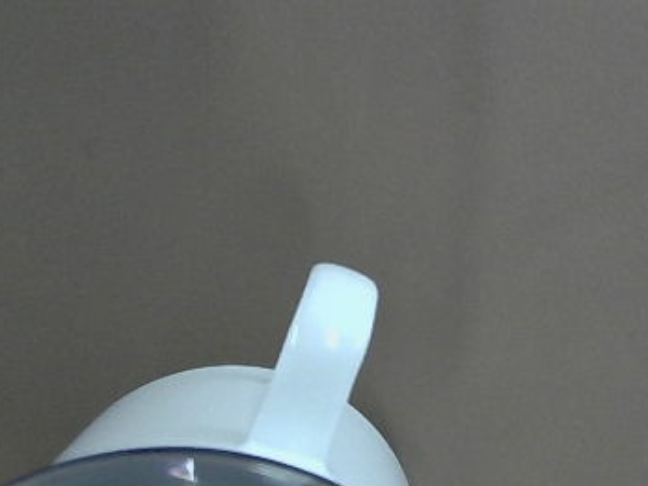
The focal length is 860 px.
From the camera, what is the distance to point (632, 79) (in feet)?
0.768

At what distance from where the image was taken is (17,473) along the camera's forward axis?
0.258m

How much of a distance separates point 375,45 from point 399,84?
0.013m

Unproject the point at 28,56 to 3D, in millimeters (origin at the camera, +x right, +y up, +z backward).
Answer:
(-84, 53, -266)

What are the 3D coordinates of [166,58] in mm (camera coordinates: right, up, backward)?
(-44, 52, -258)

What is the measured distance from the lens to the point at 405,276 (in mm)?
242

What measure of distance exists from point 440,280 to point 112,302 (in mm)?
95

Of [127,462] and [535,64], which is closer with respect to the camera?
[127,462]

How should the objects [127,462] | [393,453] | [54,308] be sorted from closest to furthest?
1. [127,462]
2. [393,453]
3. [54,308]

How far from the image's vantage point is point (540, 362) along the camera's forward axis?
233mm

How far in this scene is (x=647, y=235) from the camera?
0.756ft

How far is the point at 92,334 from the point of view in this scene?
0.843 feet

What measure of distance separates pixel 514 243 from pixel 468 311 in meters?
0.023

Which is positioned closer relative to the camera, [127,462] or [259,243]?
[127,462]

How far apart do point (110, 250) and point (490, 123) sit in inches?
4.50

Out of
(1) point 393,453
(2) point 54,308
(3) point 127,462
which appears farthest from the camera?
(2) point 54,308

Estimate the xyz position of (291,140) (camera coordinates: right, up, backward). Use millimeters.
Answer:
(-9, 29, -250)

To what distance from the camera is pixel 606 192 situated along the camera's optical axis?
0.233 m

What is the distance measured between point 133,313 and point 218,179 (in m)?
0.046

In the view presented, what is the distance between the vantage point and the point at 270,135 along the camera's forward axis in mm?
251

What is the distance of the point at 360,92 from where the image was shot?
248mm

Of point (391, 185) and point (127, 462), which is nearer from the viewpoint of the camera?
point (127, 462)
